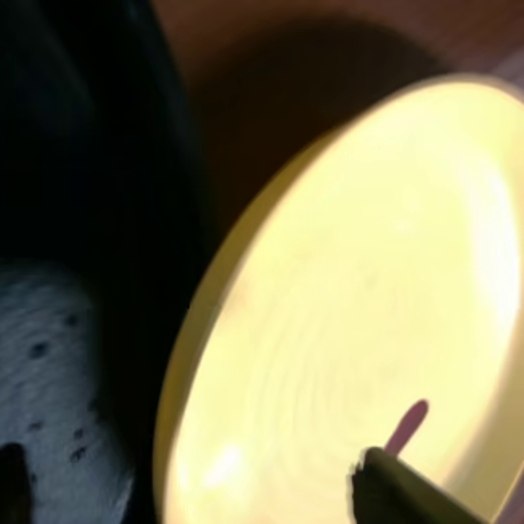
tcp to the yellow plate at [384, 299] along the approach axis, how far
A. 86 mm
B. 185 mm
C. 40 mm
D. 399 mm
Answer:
A.
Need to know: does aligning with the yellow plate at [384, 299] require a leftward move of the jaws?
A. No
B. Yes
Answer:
A.
